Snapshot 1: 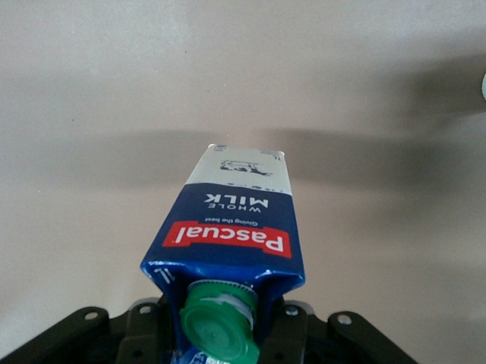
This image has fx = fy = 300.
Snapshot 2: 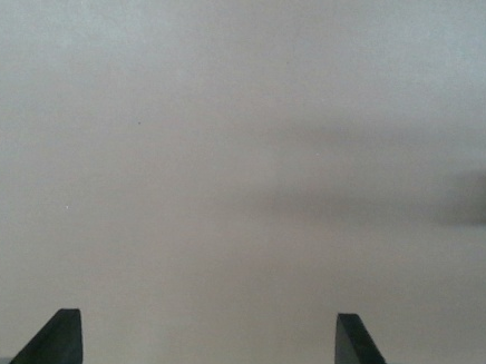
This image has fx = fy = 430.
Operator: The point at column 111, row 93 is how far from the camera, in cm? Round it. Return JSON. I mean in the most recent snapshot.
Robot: {"estimate_cm": 55}
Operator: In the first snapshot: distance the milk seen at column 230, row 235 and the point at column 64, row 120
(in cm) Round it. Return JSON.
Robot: {"estimate_cm": 44}
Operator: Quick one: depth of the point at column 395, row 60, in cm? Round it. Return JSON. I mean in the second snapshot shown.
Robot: {"estimate_cm": 56}
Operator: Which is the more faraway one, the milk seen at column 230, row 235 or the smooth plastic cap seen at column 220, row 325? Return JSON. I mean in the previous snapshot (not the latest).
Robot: {"estimate": "milk"}
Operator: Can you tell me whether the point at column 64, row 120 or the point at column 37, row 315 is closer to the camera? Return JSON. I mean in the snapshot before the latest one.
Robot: {"estimate": "point at column 64, row 120"}
